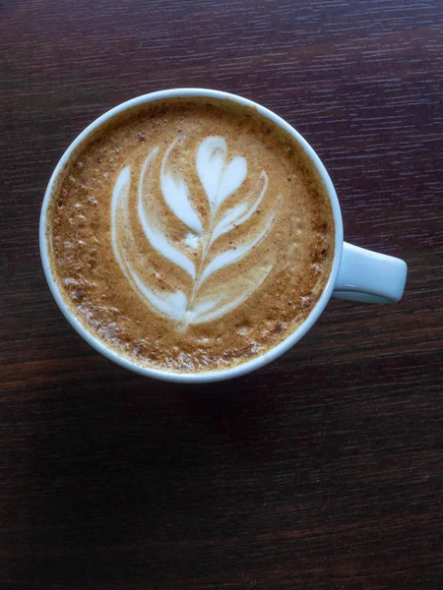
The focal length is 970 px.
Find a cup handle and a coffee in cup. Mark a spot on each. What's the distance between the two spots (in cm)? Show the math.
Cup handle: pixel (369, 276), depth ~ 32.2 cm
Coffee in cup: pixel (190, 234), depth ~ 32.3 cm
Gap across the image ~ 6.1 cm
Depth gap = 32.3 - 32.2 = 0.1 cm
Distance = sqrt(gap across the image**2 + depth gap**2) = sqrt(6.1**2 + 0.1**2) = 6.1 cm
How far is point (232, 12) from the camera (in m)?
0.374
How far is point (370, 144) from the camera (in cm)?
37.2
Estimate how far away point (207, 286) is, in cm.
32.2
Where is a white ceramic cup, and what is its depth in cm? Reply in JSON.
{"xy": [341, 280], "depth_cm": 32.2}
